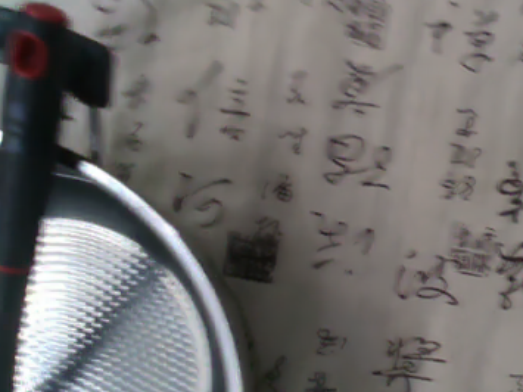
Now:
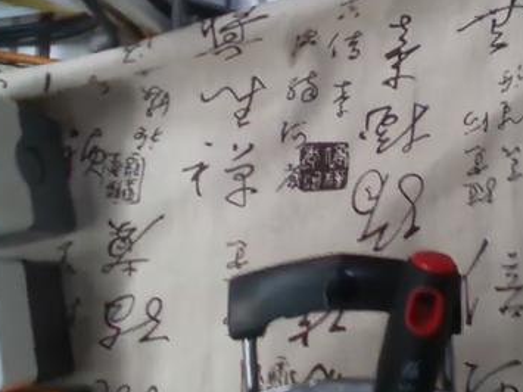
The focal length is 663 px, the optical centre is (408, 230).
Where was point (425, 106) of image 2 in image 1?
out of view
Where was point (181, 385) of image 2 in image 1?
out of view
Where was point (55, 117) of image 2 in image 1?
out of view
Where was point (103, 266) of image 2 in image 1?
out of view
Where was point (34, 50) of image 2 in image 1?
out of view
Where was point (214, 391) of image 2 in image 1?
out of view
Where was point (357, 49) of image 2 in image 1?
out of view
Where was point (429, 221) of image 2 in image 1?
[168, 33]
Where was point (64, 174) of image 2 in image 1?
out of view
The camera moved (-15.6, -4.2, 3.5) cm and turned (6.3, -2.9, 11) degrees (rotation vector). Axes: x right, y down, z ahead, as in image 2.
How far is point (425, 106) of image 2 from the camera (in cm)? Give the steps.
Match in image 1: out of view, so can't triangulate
Depth ≈ 40.4 cm
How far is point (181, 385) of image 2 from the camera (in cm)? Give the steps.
Match in image 1: out of view, so can't triangulate
Depth ≈ 39.8 cm
